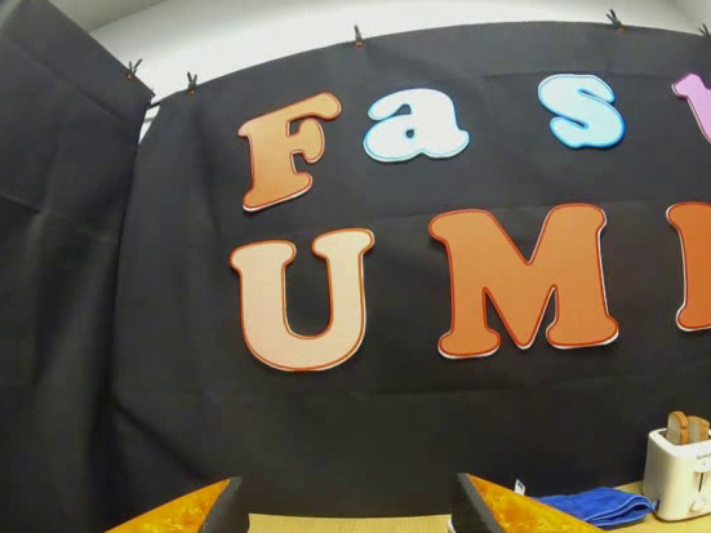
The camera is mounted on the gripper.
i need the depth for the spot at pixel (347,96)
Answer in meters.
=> 0.935 meters
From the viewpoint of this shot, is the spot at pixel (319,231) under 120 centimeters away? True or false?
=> true
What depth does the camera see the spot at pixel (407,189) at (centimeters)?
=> 81.8 centimeters
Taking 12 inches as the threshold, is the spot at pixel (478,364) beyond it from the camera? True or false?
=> true
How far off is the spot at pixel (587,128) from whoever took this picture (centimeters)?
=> 77.4 centimeters
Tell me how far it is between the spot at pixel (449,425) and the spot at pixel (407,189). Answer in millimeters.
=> 525 millimeters
